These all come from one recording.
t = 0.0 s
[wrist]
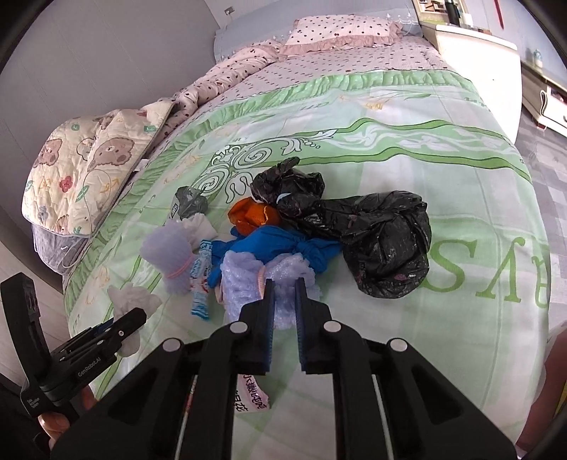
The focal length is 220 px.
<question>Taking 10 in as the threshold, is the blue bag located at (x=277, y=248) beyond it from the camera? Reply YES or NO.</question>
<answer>NO</answer>
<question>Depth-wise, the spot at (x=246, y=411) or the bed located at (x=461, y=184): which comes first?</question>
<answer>the spot at (x=246, y=411)</answer>
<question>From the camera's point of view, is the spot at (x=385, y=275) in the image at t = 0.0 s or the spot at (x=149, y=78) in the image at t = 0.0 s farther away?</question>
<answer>the spot at (x=149, y=78) in the image at t = 0.0 s</answer>
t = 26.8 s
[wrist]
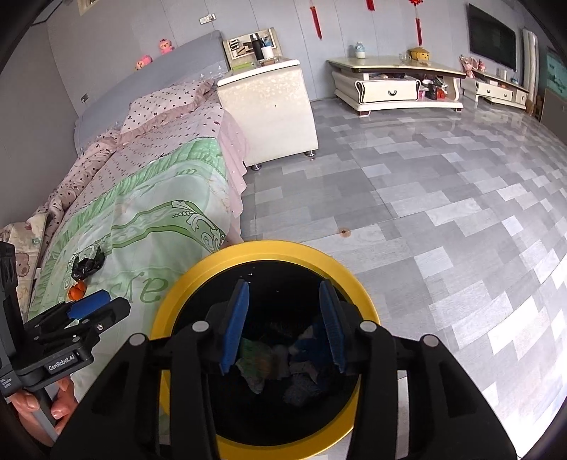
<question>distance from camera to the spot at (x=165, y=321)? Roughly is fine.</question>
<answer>9 in</answer>
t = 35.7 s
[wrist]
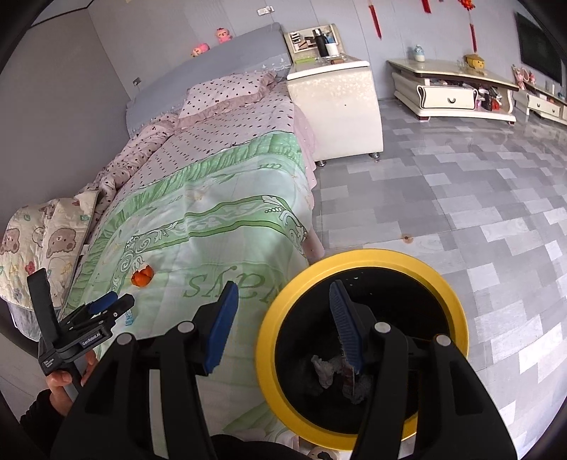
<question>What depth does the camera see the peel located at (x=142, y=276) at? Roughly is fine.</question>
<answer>17 in</answer>
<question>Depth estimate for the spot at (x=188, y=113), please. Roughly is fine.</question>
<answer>57 in</answer>
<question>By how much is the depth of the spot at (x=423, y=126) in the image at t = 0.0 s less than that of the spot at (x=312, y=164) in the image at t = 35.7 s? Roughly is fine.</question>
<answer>30 in</answer>
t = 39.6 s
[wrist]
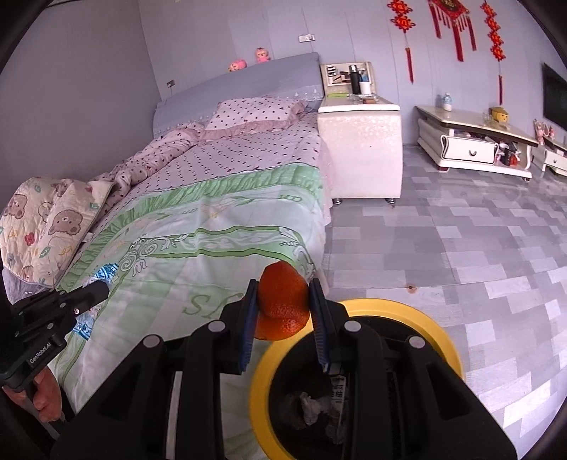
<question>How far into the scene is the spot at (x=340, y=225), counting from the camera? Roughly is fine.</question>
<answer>47 in</answer>
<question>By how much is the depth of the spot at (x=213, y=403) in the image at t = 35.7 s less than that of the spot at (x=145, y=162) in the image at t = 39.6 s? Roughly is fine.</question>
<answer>46 in</answer>
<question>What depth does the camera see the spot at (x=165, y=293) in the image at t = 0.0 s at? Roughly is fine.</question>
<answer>10 in</answer>
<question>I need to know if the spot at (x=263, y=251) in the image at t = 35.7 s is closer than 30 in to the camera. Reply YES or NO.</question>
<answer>YES</answer>
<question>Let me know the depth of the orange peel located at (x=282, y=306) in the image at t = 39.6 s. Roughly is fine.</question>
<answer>4 in</answer>
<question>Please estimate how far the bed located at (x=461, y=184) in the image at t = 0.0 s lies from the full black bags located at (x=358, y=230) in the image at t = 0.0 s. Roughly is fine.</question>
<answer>6 in</answer>
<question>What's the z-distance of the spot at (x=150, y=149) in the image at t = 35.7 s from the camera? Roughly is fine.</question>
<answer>56 in</answer>
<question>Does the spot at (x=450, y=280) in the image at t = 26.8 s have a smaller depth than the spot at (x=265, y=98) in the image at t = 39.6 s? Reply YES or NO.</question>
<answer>YES</answer>
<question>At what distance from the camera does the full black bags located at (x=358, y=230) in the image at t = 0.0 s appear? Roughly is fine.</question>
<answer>5 in</answer>
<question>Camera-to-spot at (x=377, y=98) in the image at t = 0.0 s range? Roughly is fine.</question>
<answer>14 in</answer>
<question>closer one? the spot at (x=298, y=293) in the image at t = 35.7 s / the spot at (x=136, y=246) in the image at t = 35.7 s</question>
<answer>the spot at (x=298, y=293) in the image at t = 35.7 s</answer>
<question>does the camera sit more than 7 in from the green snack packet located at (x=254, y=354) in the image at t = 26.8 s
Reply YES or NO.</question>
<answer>YES</answer>
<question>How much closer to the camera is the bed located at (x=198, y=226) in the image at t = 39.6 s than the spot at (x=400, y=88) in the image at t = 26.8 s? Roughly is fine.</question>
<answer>30 in</answer>
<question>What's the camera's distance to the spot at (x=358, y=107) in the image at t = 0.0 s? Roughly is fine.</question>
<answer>13 in</answer>
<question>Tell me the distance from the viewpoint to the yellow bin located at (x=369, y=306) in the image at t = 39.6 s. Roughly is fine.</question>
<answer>11 in</answer>
